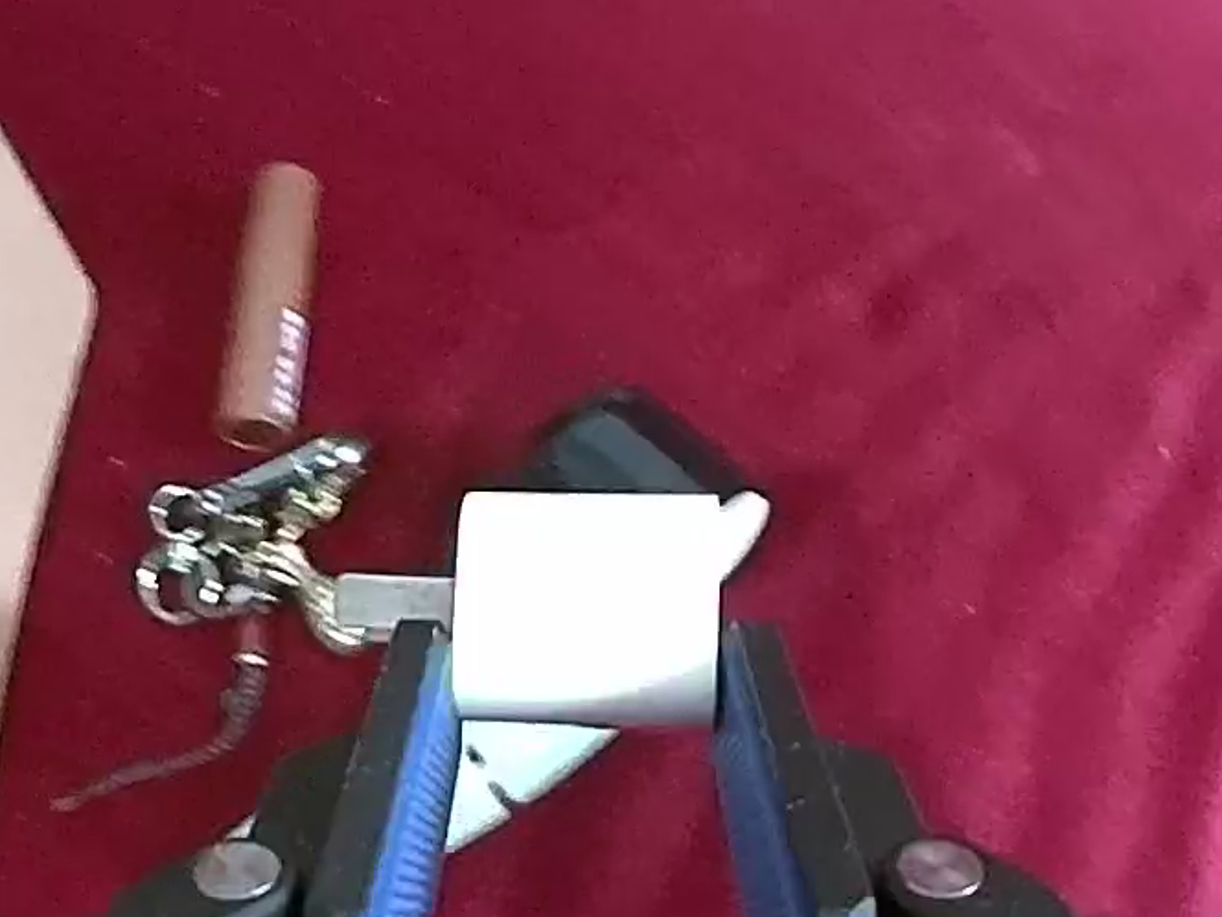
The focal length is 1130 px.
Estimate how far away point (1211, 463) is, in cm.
23.4
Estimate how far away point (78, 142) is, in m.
0.305
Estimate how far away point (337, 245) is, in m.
0.278
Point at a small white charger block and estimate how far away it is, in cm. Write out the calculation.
Pixel: (584, 593)
Edges: (456, 607), (721, 611)
Apparent span = sqrt((721 - 456)**2 + (611 - 607)**2) = 265 px
Physical span ~ 2.9 cm
Depth = focal length * physical span / apparent span = 1130 * 2.9 / 265 = 12.4 cm
